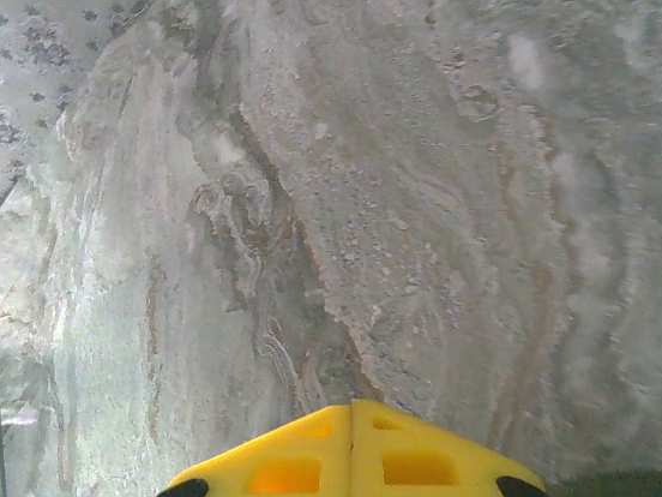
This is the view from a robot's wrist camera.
Question: Checking: how far is pixel (x=55, y=304) from my camera right now? Answer in cm.
Answer: 40.4 cm

Question: Quick one: depth of pixel (x=205, y=154)? Answer in cm.
Answer: 33.4 cm

Question: Need the closer of pixel (x=501, y=27) and pixel (x=152, y=390) to the camera.
Answer: pixel (x=501, y=27)

